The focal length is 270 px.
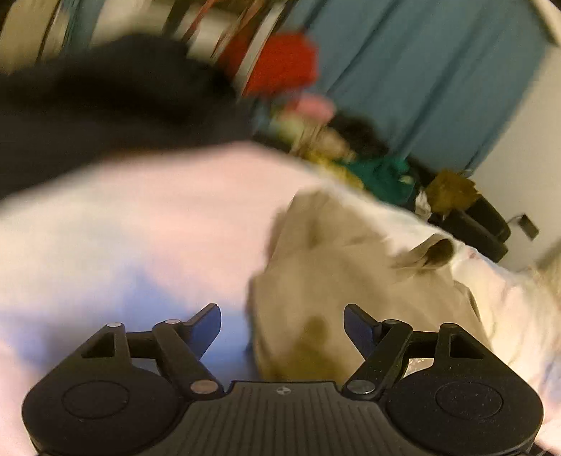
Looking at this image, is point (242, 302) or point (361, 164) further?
point (361, 164)

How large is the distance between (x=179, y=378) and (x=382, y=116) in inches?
60.18

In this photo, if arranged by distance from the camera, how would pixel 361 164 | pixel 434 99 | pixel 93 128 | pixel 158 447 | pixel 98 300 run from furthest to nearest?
pixel 434 99 > pixel 361 164 > pixel 93 128 > pixel 98 300 > pixel 158 447

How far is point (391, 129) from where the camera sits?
53.67 inches

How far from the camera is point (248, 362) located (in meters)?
0.143

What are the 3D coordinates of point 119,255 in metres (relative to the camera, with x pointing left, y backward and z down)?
(0.103, -0.147, 0.016)

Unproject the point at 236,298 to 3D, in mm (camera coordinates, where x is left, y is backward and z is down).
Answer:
(30, -172, 47)

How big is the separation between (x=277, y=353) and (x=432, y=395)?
0.108 m

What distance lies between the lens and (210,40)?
106.7cm

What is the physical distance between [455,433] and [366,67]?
1.439 metres

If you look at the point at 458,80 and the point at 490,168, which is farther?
the point at 490,168

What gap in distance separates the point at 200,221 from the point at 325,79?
1212mm

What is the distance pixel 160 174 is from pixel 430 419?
0.241 m

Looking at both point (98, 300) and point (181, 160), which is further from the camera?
point (181, 160)

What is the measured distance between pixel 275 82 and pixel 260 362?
963mm

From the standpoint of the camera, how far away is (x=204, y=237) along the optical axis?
195 mm

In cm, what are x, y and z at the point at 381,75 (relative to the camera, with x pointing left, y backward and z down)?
(-51.5, -115.0, -80.3)

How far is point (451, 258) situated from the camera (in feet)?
0.966

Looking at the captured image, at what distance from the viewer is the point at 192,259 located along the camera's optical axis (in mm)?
176

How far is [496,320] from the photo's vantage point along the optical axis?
14.75 inches

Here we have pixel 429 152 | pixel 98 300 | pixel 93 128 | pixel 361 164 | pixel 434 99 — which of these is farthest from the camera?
pixel 429 152

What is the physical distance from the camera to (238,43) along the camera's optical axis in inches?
27.62

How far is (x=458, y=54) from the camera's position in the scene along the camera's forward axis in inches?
41.17
